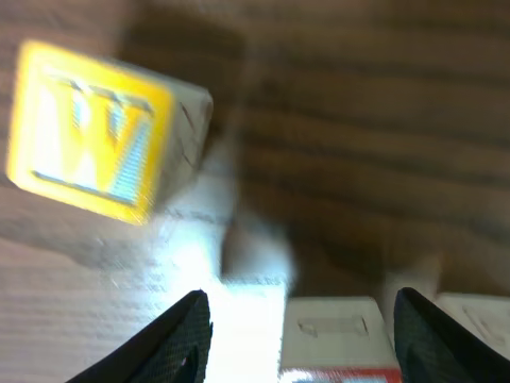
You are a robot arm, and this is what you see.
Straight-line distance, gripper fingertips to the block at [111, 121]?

About 2.6 in.

